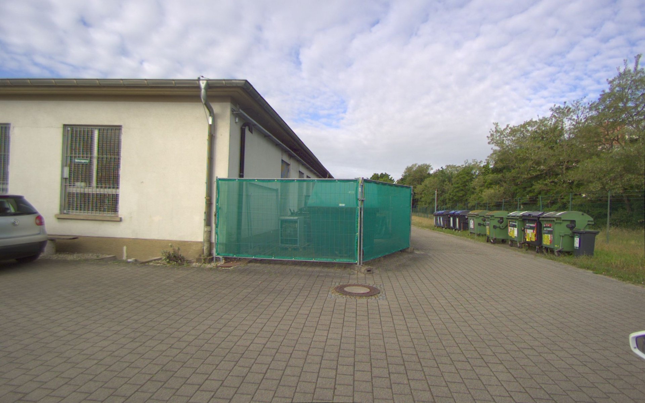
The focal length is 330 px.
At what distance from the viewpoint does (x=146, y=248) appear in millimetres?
8243

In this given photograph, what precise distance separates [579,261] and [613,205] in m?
33.6

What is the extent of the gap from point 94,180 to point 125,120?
5.85 feet

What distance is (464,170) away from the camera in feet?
238

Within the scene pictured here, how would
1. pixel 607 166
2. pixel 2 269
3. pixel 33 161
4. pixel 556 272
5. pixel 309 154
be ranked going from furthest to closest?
pixel 607 166 > pixel 309 154 > pixel 33 161 > pixel 556 272 > pixel 2 269

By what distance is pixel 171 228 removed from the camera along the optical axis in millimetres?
8183

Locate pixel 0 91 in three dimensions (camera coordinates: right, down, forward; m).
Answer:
(-8.33, -2.76, 8.49)

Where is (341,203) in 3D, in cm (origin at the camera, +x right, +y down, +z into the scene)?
(38, -2, 768)

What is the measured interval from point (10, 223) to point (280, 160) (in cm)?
871

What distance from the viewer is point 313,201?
298 inches

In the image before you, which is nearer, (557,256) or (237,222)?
(237,222)

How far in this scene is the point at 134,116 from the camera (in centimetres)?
826

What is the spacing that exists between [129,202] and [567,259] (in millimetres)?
11781

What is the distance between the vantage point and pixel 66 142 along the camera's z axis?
8555 mm

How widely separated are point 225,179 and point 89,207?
4.72 metres

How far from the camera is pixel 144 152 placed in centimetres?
822

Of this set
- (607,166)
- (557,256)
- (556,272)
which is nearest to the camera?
(556,272)

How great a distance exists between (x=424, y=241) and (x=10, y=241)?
40.1ft

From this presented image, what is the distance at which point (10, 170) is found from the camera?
861 cm

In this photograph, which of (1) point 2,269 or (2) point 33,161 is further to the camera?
(2) point 33,161

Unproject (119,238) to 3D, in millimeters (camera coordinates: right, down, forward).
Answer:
(-5164, 833, 8304)

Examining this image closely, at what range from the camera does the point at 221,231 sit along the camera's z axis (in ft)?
26.4

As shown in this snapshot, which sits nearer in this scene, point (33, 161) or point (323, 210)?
point (323, 210)
